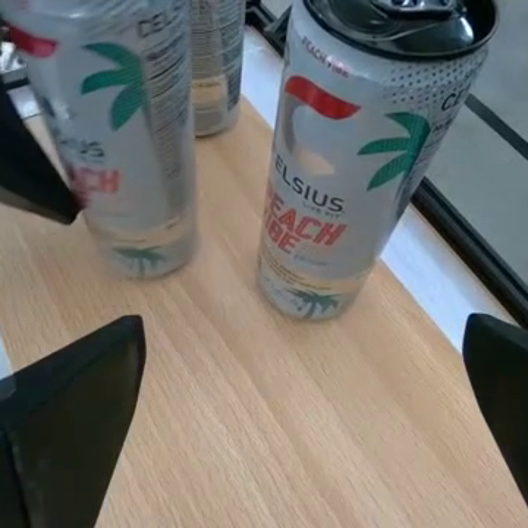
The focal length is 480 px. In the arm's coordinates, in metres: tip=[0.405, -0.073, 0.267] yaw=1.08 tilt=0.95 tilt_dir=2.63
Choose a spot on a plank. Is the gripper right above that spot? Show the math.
Plank: pixel (277, 426)
Going straight down, the gripper lands at: (275, 458)
Error right in the image ≈ 0.001 m
Error up in the image ≈ 0.014 m
Image right, in the arm's axes = (cos(yaw), sin(yaw)) = (cos(1.08), sin(1.08)) = (0.471, 0.882)
Image up, in the arm's axes = (-sin(yaw), cos(yaw)) = (-0.882, 0.471)
Move = error right × image right + error up × image up = 0.001 × (0.471, 0.882) + 0.014 × (-0.882, 0.471) = (-0.012, 0.007) m
Target = tip + move = (0.405, -0.073) + (-0.012, 0.007) = (0.393, -0.066) m
Length of the move = √((-0.012)² + 0.007²) = 0.014 m
Lined up (within 0.02 m)? 0.014 < 0.02, so yes
